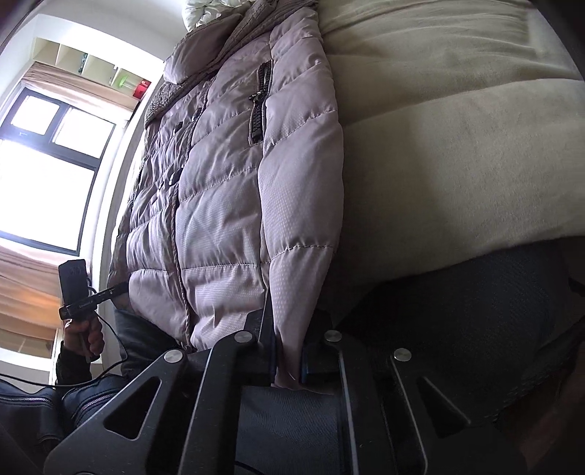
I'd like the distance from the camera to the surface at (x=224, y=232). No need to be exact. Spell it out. One hundred sixty-nine millimetres
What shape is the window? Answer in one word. Rectangular
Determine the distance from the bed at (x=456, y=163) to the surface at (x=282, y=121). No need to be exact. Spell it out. One hundred ten millimetres
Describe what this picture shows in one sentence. A greyish-purple quilted puffer jacket with zippers lies on a padded tan surface, with black gripper fingers at the bottom, another black robotic gripper at the left and a window with curtains behind it.
